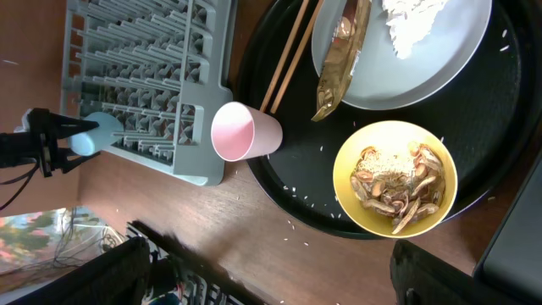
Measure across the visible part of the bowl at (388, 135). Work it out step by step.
Physical size: about 12.1 cm
Edge pixels: (333, 179), (456, 179)
Size in the image = 456 - 333 = 123 px
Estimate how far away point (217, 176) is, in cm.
47.6
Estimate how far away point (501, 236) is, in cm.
25.1
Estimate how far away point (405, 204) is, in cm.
28.2
